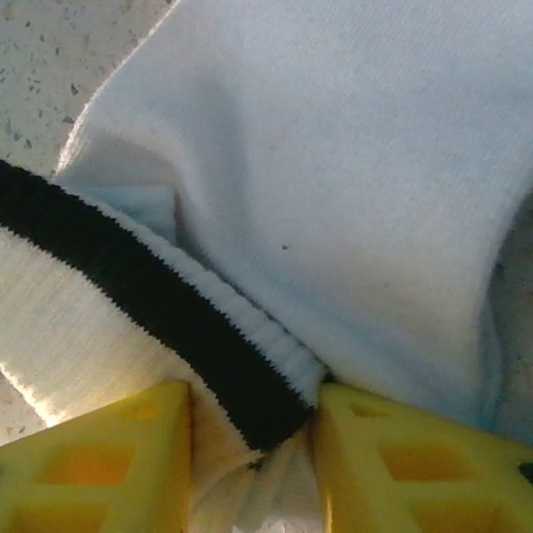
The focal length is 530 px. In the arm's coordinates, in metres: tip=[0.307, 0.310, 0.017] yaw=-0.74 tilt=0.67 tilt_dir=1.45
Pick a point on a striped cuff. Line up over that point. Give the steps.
Striped cuff: pixel (89, 310)
Spot straight below the gripper: (255, 411)
Gap right in the image ≈ -0.023 m
Gap up in the image ≈ 0.018 m
Image right, in the arm's axes = (cos(yaw), sin(yaw)) = (cos(-0.74), sin(-0.74)) = (0.738, -0.674)
Image up, in the arm's axes = (-sin(yaw), cos(yaw)) = (0.674, 0.738)
Move = gap right × image right + gap up × image up = -0.023 × (0.738, -0.674) + 0.018 × (0.674, 0.738) = (-0.005, 0.029) m
Goal = tip + move = (0.307, 0.310) + (-0.005, 0.029) = (0.302, 0.339) m
Length of the move = √((-0.005)² + 0.029²) = 0.029 m
Lined up already (within 0.02 m)? 0.029 ≥ 0.02, so no
